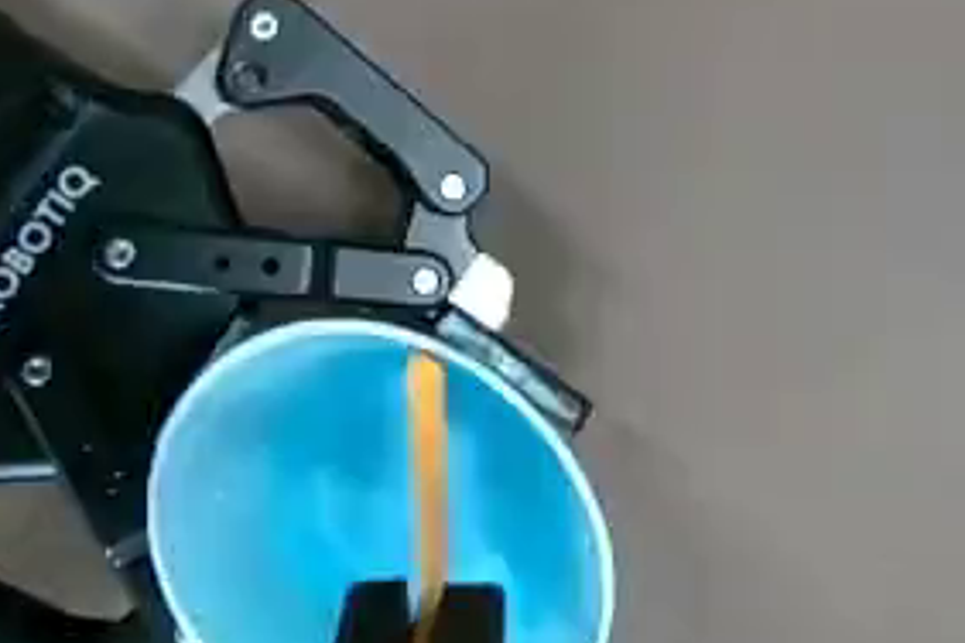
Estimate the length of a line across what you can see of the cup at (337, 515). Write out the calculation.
True size ≈ 7.6 cm
Opposite edges: (148, 513), (600, 518)
Apparent size = sqrt((600 - 148)^2 + (518 - 513)^2) = 452 px
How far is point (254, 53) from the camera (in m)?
0.245
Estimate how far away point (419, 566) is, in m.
0.142
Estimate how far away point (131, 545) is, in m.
0.237
